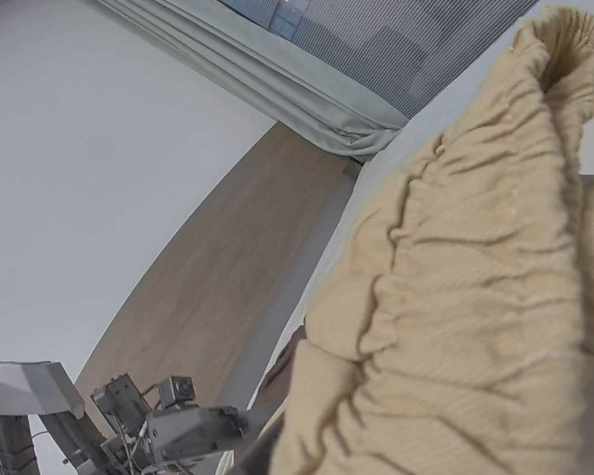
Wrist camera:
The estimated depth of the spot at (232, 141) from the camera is one hundred twenty-eight centimetres.
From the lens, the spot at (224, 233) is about one hundred eight centimetres away.
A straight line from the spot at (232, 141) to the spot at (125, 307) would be seventy-nine centimetres long.
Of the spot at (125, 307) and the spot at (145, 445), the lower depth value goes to the spot at (145, 445).
